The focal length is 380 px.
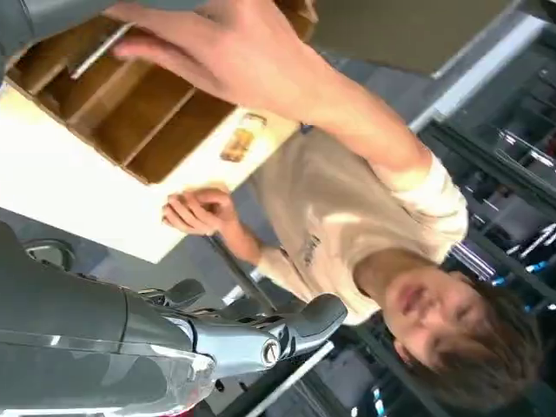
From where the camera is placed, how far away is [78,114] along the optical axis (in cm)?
26.4

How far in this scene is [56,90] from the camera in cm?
27.1

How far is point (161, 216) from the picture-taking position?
60.9 centimetres

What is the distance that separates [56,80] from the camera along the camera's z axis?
0.272 meters

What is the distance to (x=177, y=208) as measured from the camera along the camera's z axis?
1.957 feet

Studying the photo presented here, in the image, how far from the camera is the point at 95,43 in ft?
0.775

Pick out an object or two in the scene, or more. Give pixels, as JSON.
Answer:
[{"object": "card", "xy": [102, 49]}]

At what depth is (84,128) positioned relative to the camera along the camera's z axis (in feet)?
1.021
